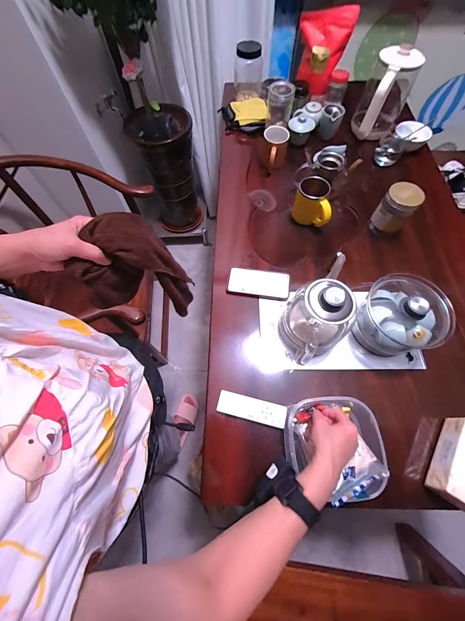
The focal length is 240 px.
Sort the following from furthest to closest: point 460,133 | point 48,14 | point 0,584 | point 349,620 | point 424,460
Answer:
1. point 460,133
2. point 48,14
3. point 349,620
4. point 424,460
5. point 0,584

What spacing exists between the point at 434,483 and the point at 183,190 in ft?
4.77

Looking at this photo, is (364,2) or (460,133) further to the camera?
(460,133)

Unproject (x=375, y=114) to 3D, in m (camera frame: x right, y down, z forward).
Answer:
(0.466, -0.637, 0.783)

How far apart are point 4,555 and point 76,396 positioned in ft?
0.38

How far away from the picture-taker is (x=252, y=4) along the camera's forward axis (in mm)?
909

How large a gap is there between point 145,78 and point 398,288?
1.13 metres

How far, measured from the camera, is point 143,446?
1.227ft

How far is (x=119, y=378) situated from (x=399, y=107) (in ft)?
3.71

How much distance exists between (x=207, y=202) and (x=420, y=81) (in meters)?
1.27

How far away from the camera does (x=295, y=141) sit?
2.876 ft

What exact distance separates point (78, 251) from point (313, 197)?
22.86 inches

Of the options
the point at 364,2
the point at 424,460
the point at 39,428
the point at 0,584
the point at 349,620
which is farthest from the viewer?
the point at 364,2

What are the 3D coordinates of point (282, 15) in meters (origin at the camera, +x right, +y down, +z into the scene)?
(0.214, -1.253, 1.023)

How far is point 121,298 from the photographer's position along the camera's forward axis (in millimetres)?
425

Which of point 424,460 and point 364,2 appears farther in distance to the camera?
point 364,2

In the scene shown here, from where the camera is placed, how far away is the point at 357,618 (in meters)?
0.59

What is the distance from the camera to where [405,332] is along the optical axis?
0.48 meters

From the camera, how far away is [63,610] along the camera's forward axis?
0.466 feet

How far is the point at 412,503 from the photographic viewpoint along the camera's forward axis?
452 mm

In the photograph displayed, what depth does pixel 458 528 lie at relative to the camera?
1037 mm

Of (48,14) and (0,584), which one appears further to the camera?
(48,14)

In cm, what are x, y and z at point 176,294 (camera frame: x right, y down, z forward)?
(-11.1, -3.1, 47.7)
